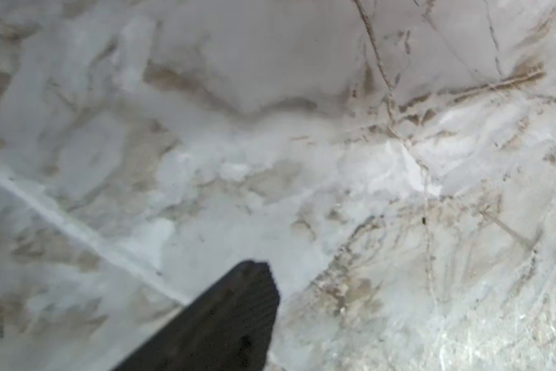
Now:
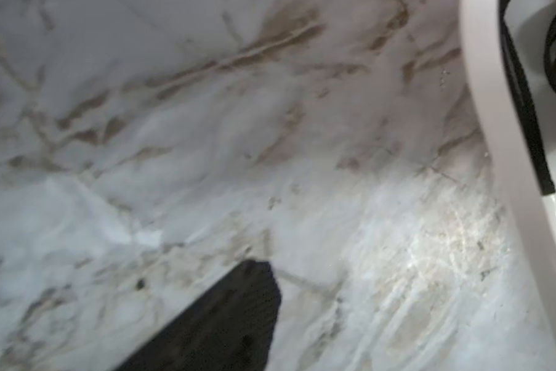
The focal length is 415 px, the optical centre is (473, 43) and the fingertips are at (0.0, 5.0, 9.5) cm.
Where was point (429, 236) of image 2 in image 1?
out of view
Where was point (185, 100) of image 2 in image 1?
[468, 105]
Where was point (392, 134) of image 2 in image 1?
out of view
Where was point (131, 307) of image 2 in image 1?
[415, 237]
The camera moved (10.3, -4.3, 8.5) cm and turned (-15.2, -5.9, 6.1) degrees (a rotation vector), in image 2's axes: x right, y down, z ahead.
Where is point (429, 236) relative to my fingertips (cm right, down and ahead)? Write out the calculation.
In image 1: out of view, so can't triangulate
Depth by eye ≈ 13.7 cm
Right of the camera ≈ -1.5 cm
Down from the camera ≈ 6.0 cm
From the fingertips = (right, down, depth) - fingertips = (-1.5, 6.0, 13.7) - (0.0, 5.0, 9.5) = (-1.5, 1.0, 4.2) cm
Would closing now pinch that exact spot? no
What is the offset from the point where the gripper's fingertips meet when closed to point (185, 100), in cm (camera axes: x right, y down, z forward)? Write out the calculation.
In image 1: (468, 105)
Lens distortion: small
Corrected for the turn = (468, 105) rotated by (15.2, 5.9, -6.1) degrees = (512, -8)
Shift in x = 512 - 185 = 327 px
Pixels from centre = 512 - 473 = 39 px
Depth = (focal length * move right - pixels from centre * move ahead) / shift = (415 * 10.3 - 39 * 8.5) / 327 = (4274.5 - 331.5) / 327 = 3943 / 327 = 12.1 cm
Right of the camera ≈ -8.4 cm
Down from the camera ≈ 1.5 cm
From the fingertips = (right, down, depth) - fingertips = (-8.4, 1.5, 12.1) - (0.0, 5.0, 9.5) = (-8.4, -3.5, 2.6) cm
Would closing now pinch that exact spot? no
